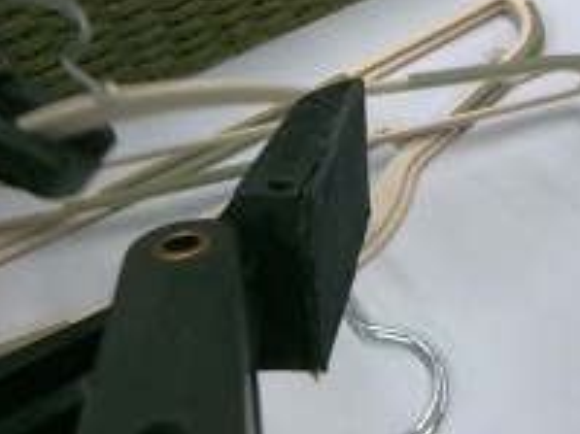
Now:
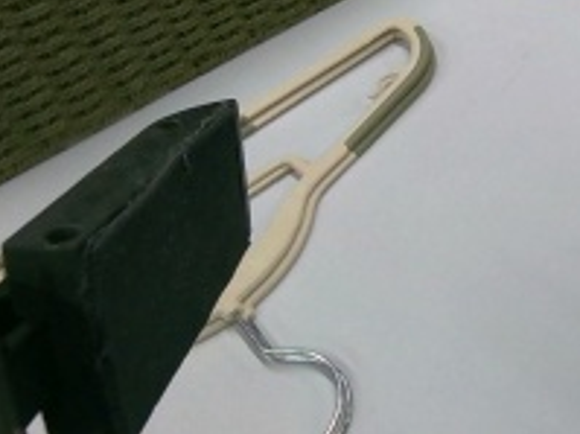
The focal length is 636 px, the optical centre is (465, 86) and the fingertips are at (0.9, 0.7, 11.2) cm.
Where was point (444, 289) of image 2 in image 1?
[546, 286]
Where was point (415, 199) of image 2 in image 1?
[518, 186]
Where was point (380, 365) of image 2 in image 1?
[474, 354]
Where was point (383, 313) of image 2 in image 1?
[481, 302]
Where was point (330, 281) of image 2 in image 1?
[428, 260]
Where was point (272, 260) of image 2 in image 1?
[373, 231]
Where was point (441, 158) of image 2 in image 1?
[548, 145]
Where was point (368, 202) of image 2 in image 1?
[470, 182]
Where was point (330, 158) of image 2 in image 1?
[433, 130]
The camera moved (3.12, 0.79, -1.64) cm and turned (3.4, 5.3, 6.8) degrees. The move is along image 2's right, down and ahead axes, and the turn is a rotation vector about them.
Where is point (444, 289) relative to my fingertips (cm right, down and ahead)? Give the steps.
Match in image 1: (546, 286)
Lens distortion: small
Without the rotation = (546, 286) rotated by (-3.4, -5.3, -6.8) degrees = (513, 318)
Shift in x = 513 - 444 = 69 px
Pixels from centre = 513 - 465 = 48 px
Depth = (focal length · move right - pixels from centre · move ahead) / shift = (636 · 3.12 - 48 · (-1.64)) / 69 = (1984.32 - (-78.72)) / 69 = 2063.04 / 69 = 29.9 cm
Right of the camera = (x - centre x) · depth / focal length = (444 - 465) · 29.9 / 636 = -1.0 cm
Down from the camera = (y - centre y) · depth / focal length = (289 - 86) · 29.9 / 636 = 9.5 cm
Offset = (right, down, depth) - fingertips = (-1.0, 9.5, 29.9) - (0.9, 0.7, 11.2) = (-1.9, 8.8, 18.7) cm
Would closing now pinch that exact spot? no
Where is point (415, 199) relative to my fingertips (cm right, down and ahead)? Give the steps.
Match in image 1: (518, 186)
Lens distortion: small
Without the rotation = (518, 186) rotated by (-3.4, -5.3, -6.8) degrees = (473, 221)
Shift in x = 473 - 415 = 58 px
Pixels from centre = 473 - 465 = 8 px
Depth = (focal length · move right - pixels from centre · move ahead) / shift = (636 · 3.12 - 8 · (-1.64)) / 58 = (1984.32 - (-13.12)) / 58 = 1997.44 / 58 = 34.4 cm
Right of the camera = (x - centre x) · depth / focal length = (415 - 465) · 34.4 / 636 = -2.7 cm
Down from the camera = (y - centre y) · depth / focal length = (199 - 86) · 34.4 / 636 = 6.1 cm
Offset = (right, down, depth) - fingertips = (-2.7, 6.1, 34.4) - (0.9, 0.7, 11.2) = (-3.6, 5.4, 23.2) cm
Would closing now pinch that exact spot? no
